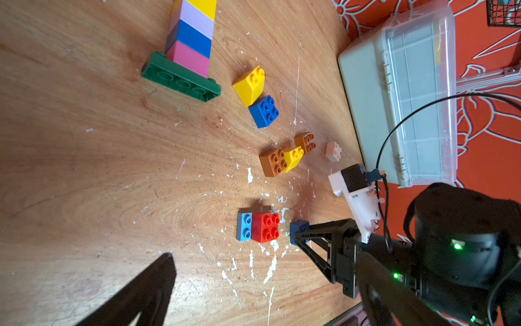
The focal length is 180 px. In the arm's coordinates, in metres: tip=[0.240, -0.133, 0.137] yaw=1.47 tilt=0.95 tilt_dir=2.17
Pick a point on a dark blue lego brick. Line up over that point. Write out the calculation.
Dark blue lego brick: at (264, 112)
Spot straight below the gripper: (172, 221)
Error right in the image ≈ 0.108 m
Error up in the image ≈ 0.121 m
Image right, in the arm's axes = (cos(yaw), sin(yaw)) = (cos(1.47), sin(1.47)) = (0.101, 0.995)
Image up, in the arm's axes = (-sin(yaw), cos(yaw)) = (-0.995, 0.101)
Move = error right * image right + error up * image up = 0.108 * (0.101, 0.995) + 0.121 * (-0.995, 0.101) = (-0.109, 0.120) m
Target = tip + move = (0.240, -0.133) + (-0.109, 0.120) = (0.131, -0.013) m
Distance to move = sqrt((-0.109)^2 + 0.120^2) = 0.162 m
Lined up before the move (within 0.02 m)? 0.162 >= 0.02, so no
